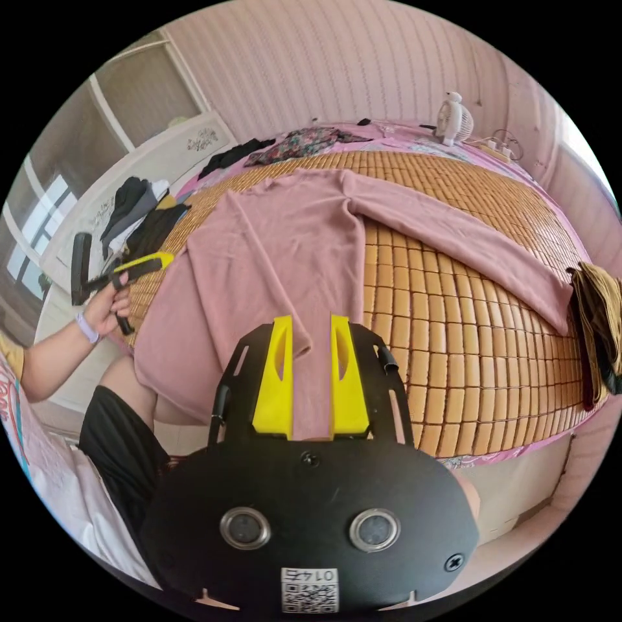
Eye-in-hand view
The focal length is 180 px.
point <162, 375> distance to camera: 305 mm
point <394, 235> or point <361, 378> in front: point <361, 378>
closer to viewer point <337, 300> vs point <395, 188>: point <337, 300>
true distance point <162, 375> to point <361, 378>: 425 mm
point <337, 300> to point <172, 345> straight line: 361 mm
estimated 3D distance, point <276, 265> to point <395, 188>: 393 mm
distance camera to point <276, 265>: 355 mm
